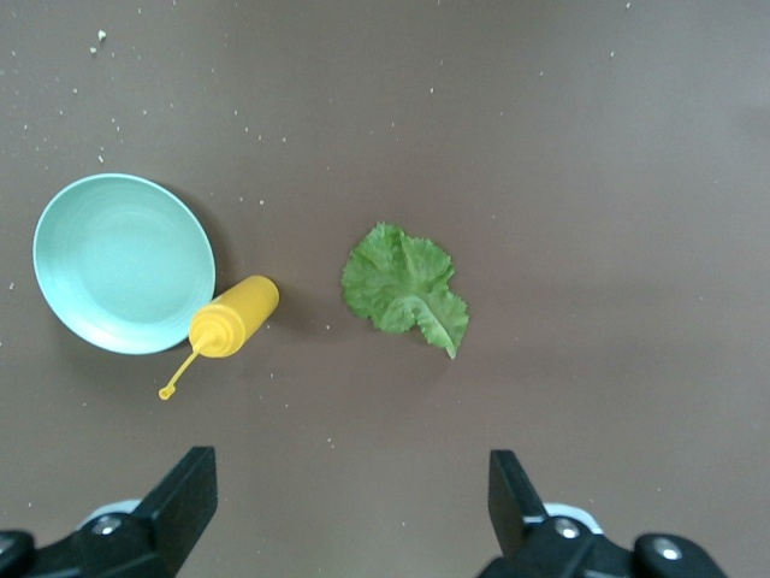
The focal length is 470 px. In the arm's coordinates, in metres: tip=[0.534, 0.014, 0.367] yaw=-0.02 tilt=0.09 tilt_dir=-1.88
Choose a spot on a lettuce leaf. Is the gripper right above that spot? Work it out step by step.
Lettuce leaf: pixel (397, 273)
Where the gripper would land: (383, 280)
Error right in the picture ≈ 0.016 m
Error up in the picture ≈ 0.007 m
Picture right, in the arm's axes = (cos(yaw), sin(yaw)) = (cos(-0.02), sin(-0.02)) = (1.000, -0.020)
Picture up, in the arm's axes = (-sin(yaw), cos(yaw)) = (0.020, 1.000)
Move = error right × picture right + error up × picture up = 0.016 × (1.000, -0.020) + 0.007 × (0.020, 1.000) = (0.016, 0.007) m
New position = tip + move = (0.534, 0.014) + (0.016, 0.007) = (0.550, 0.021) m
Length of the move = √(0.016² + 0.007²) = 0.017 m
Lined up (within 0.02 m)? 0.017 < 0.02, so yes
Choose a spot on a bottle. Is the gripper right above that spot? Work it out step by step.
Bottle: pixel (223, 325)
Where the gripper would land: (383, 280)
Error right in the picture ≈ -0.130 m
Error up in the picture ≈ -0.012 m
Picture right, in the arm's axes = (cos(yaw), sin(yaw)) = (cos(-0.02), sin(-0.02)) = (1.000, -0.020)
Picture up, in the arm's axes = (-sin(yaw), cos(yaw)) = (0.020, 1.000)
Move = error right × picture right + error up × picture up = -0.130 × (1.000, -0.020) + (-0.012) × (0.020, 1.000) = (-0.130, -0.009) m
New position = tip + move = (0.534, 0.014) + (-0.130, -0.009) = (0.404, 0.005) m
Length of the move = √((-0.130)² + (-0.009)²) = 0.130 m
Lined up (within 0.02 m)? 0.130 ≥ 0.02, so no
